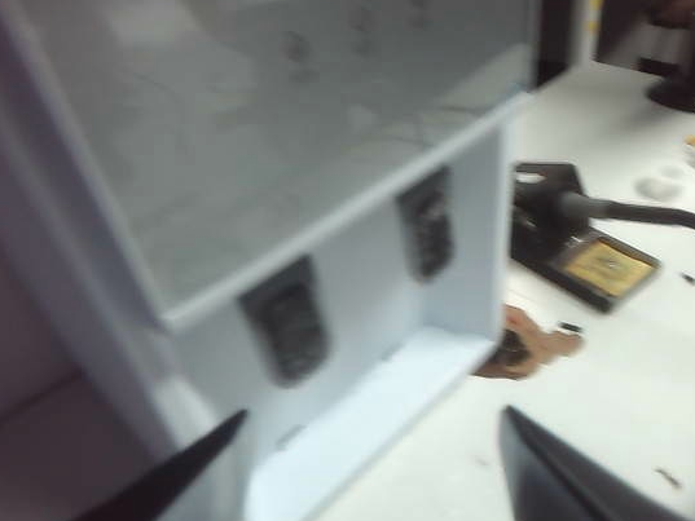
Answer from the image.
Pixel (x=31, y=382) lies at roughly 0.486 meters from the camera.
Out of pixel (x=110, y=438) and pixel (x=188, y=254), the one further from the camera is pixel (x=110, y=438).
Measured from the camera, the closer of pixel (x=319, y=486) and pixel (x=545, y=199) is pixel (x=319, y=486).
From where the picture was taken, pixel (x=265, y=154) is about 0.220 meters away.
